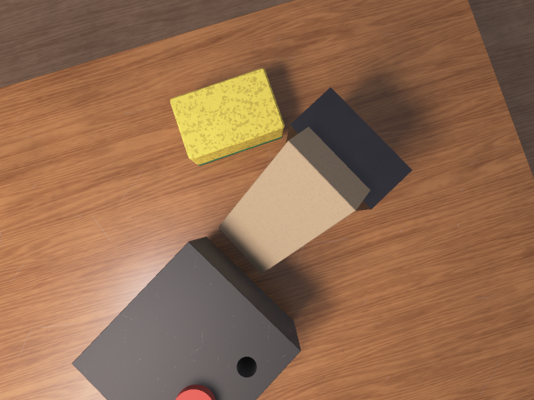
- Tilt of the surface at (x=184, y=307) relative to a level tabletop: 0°
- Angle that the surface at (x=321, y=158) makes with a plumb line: 50°
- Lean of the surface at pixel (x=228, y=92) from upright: 90°
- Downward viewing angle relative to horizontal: 86°
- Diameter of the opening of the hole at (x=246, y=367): 0.017 metres
